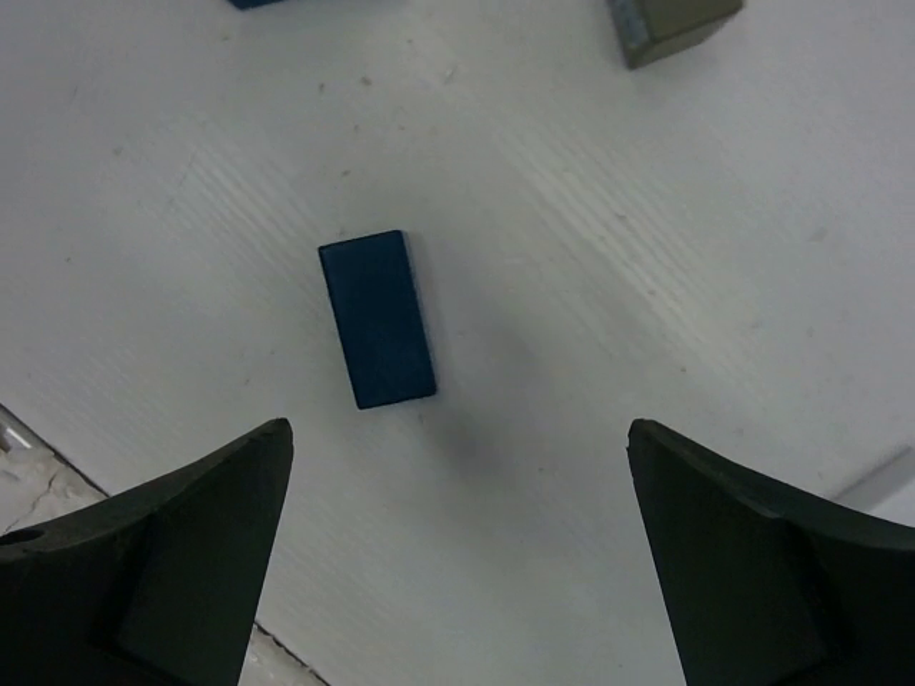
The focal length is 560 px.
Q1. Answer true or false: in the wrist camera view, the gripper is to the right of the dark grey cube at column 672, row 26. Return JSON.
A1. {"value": "false"}

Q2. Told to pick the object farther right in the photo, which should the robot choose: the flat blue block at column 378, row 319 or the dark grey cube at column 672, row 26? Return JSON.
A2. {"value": "the dark grey cube"}

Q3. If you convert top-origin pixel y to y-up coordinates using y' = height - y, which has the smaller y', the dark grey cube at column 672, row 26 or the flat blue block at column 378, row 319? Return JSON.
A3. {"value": "the flat blue block"}

